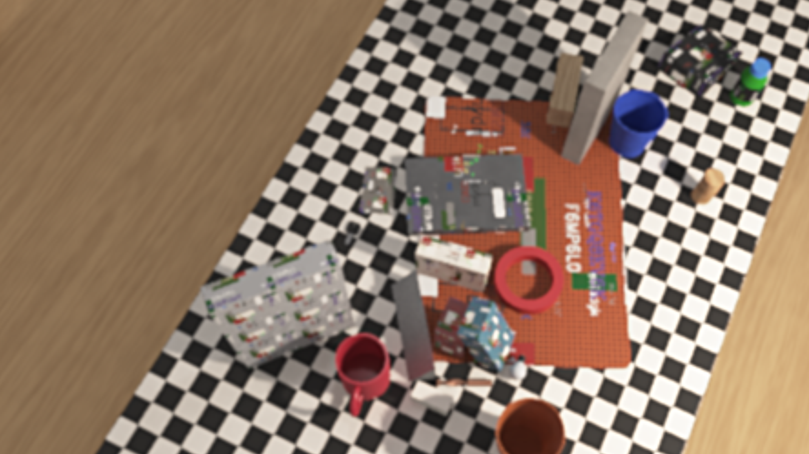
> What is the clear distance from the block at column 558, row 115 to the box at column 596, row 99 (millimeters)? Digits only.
15
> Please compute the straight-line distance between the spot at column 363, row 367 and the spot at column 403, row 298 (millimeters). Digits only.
123
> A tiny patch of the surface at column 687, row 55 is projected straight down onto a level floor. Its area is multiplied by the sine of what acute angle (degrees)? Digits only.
73
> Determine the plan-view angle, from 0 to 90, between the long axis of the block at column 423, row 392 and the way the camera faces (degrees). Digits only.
63
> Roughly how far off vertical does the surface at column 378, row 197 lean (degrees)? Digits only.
90
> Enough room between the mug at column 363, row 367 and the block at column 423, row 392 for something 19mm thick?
Yes.
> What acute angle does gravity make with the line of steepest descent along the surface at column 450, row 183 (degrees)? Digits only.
90
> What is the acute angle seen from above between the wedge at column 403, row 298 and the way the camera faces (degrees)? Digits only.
8
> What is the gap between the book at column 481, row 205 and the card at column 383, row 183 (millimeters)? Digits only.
13
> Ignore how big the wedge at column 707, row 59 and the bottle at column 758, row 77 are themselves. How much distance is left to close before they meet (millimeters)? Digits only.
30
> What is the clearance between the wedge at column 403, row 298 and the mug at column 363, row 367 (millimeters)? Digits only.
25
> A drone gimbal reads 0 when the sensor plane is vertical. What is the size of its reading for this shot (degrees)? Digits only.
65
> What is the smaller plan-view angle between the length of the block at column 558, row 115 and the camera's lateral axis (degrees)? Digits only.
77
